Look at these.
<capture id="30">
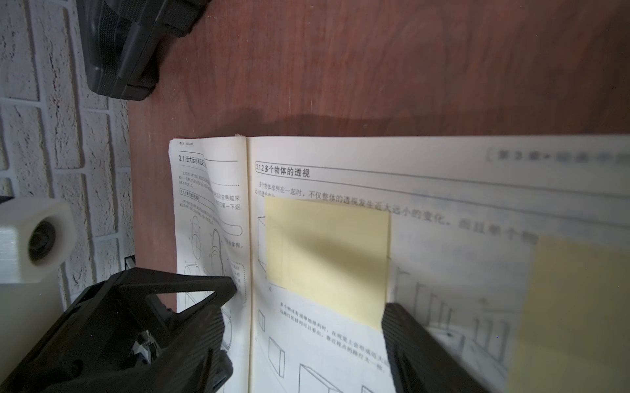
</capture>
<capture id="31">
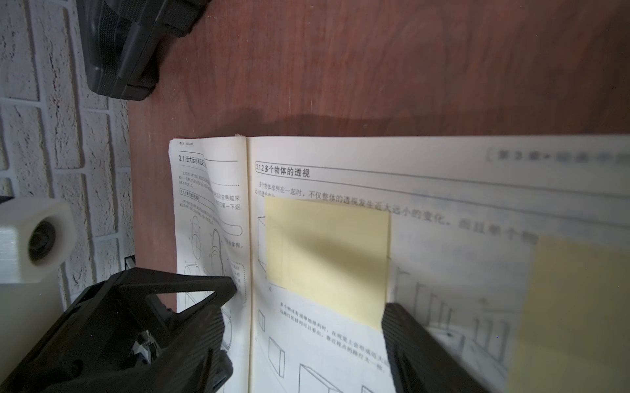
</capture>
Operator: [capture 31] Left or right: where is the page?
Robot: right
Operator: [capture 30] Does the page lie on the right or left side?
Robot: right
